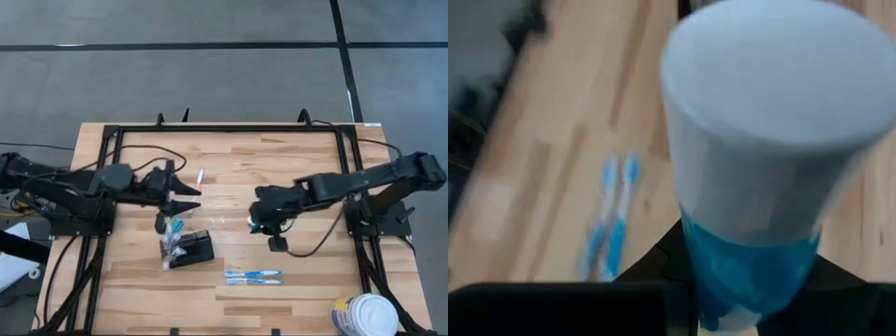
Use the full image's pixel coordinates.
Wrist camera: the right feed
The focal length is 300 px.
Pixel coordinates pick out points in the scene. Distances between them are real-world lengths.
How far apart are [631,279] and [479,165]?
34.9 centimetres

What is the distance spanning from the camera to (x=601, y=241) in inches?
11.39

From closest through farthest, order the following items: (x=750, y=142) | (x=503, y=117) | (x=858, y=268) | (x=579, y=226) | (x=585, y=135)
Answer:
(x=750, y=142), (x=858, y=268), (x=579, y=226), (x=585, y=135), (x=503, y=117)

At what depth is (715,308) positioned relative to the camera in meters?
0.071

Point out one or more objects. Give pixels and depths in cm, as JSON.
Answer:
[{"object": "toothpaste tube", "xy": [768, 177], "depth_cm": 4.5}]

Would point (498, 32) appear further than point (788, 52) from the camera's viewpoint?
Yes

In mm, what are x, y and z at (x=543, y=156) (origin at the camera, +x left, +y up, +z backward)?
(137, 13, -334)

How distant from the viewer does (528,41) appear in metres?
0.390

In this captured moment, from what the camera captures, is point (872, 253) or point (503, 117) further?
point (503, 117)

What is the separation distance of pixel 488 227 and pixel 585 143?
0.127m

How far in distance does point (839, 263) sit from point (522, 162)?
0.329m

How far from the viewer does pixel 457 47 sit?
409 mm

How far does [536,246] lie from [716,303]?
0.907 ft

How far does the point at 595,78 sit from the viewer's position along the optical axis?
0.355 metres

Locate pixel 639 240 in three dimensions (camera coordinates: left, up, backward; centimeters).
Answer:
(3.0, -6.8, -28.8)

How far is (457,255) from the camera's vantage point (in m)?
0.314

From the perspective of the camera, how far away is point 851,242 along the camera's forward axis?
0.255 m

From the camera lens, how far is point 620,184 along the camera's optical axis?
11.92 inches
